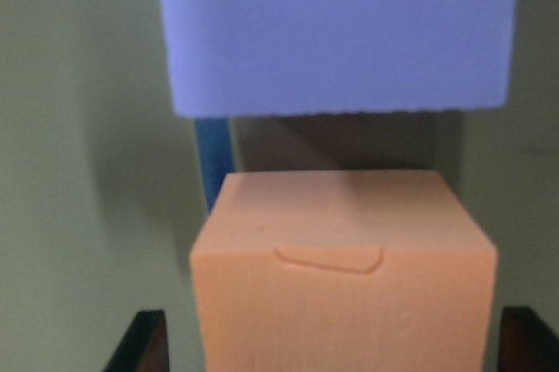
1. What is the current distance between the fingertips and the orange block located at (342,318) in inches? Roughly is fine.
approx. 2 inches
